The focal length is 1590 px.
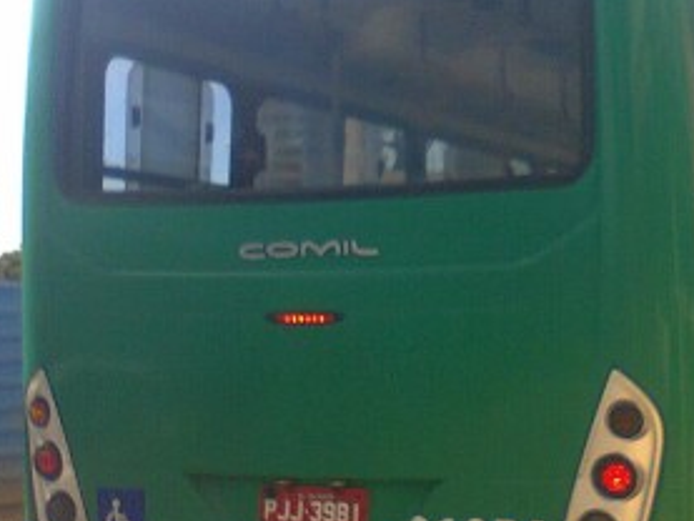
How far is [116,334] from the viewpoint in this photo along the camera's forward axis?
234 inches

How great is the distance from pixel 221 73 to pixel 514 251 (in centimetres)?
143

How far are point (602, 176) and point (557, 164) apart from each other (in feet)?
0.58

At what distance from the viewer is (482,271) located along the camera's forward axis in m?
5.29

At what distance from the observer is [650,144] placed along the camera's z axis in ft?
16.8

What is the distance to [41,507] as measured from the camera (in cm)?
613

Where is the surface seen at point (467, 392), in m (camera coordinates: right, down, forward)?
(0.40, 0.44, 5.29)

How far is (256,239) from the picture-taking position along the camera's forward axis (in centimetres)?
572

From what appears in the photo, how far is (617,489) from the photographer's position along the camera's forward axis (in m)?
5.02

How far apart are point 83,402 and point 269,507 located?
875 mm

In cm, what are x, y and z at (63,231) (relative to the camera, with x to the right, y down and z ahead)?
(-107, -11, 618)

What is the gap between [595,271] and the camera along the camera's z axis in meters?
5.11

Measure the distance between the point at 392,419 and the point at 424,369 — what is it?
0.21m

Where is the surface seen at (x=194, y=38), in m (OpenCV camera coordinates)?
(-0.57, -0.84, 6.11)

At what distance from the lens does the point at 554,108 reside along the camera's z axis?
529cm

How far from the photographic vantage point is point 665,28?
518cm

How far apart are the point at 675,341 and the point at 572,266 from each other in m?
0.41

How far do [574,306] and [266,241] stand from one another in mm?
1187
